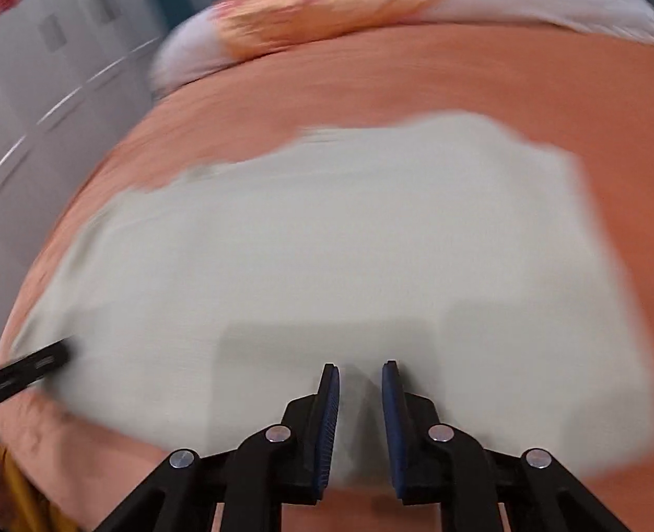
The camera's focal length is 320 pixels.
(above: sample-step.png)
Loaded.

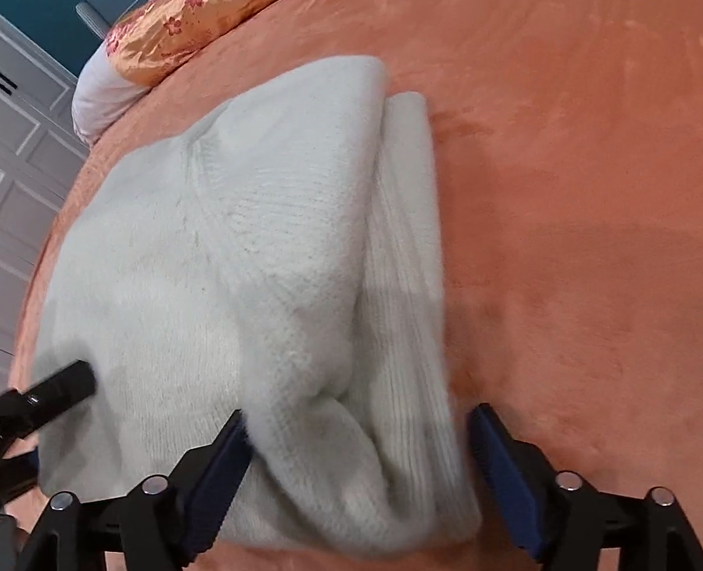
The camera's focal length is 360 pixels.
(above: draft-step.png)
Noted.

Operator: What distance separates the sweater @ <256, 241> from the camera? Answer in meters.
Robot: 0.121 metres
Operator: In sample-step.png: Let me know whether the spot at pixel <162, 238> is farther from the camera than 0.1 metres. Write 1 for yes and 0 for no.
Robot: 1
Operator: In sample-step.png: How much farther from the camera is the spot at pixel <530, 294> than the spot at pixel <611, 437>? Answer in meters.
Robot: 0.054 metres
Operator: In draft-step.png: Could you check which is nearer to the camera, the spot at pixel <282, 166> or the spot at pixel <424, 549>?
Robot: The spot at pixel <424, 549>
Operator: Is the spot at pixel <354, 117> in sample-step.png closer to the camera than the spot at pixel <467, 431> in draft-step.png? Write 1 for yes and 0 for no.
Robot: 0
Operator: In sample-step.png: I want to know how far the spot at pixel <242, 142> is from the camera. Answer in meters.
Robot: 0.380 metres
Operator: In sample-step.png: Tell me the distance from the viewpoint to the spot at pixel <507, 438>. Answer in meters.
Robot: 0.101 metres
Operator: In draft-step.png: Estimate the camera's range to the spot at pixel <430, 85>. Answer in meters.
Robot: 0.207 metres
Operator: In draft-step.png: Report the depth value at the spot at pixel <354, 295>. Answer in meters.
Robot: 0.114 metres
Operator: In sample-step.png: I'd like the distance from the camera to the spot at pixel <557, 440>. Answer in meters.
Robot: 0.092 metres
